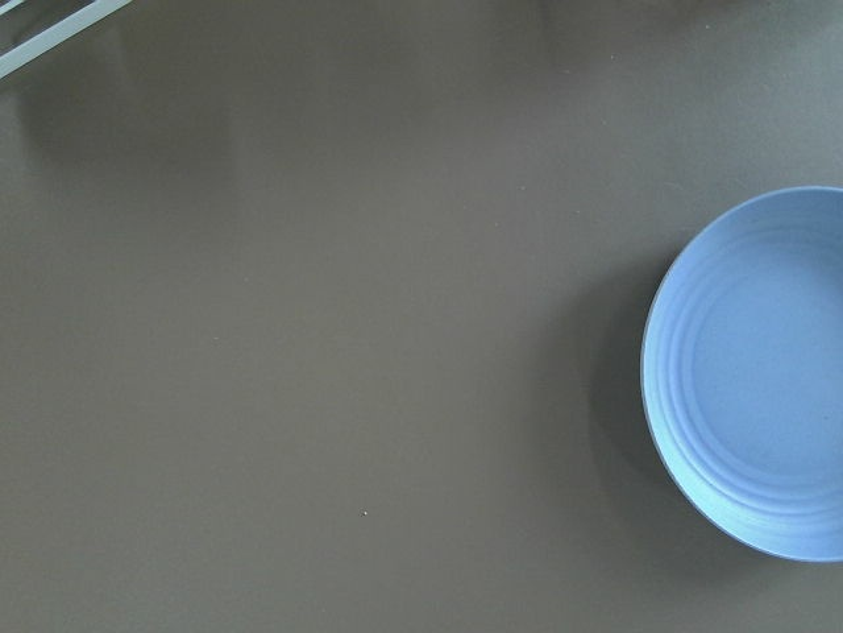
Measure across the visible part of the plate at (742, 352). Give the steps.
Real size ≈ 19.9 cm
Edges: (742, 205), (742, 541)
Apparent size = 541 - 205 = 336 px
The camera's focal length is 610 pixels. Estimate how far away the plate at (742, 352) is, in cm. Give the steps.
Distance = focal length * real size / apparent size = 610 * 19.9 / 336 = 36.1 cm
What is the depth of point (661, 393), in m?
0.373
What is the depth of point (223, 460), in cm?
36.5
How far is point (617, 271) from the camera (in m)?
0.389
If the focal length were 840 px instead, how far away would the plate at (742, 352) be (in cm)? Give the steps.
Distance = focal length * real size / apparent size = 840 * 19.9 / 336 = 49.8 cm
